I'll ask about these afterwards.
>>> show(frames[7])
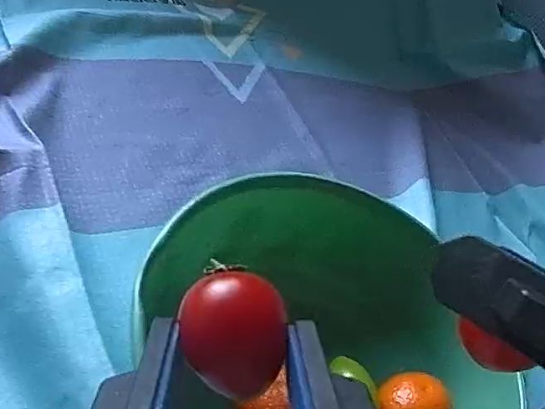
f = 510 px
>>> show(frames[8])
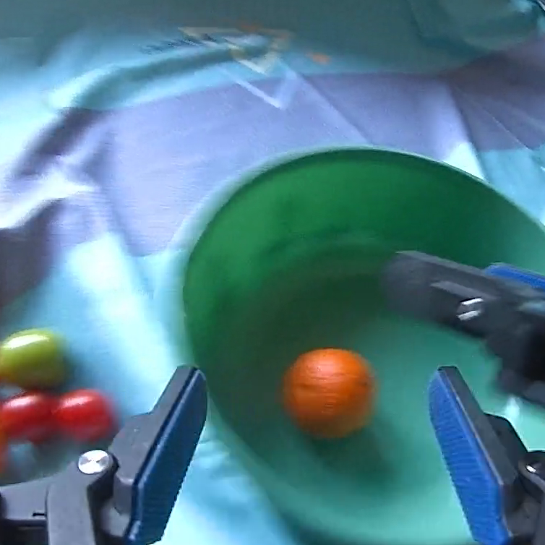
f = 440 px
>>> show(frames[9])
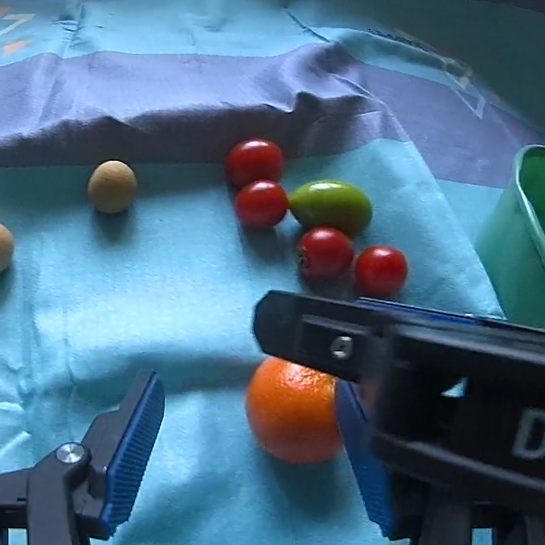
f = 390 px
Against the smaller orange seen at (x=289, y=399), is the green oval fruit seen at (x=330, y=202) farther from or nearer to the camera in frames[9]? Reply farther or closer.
farther

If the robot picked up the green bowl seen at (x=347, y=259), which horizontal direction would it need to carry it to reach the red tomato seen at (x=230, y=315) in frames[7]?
left

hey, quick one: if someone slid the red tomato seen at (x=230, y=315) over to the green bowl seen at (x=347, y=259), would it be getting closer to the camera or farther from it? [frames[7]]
farther

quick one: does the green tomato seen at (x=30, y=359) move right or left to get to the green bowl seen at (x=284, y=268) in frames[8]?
right

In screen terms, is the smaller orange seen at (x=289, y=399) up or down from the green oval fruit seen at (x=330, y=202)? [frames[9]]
down

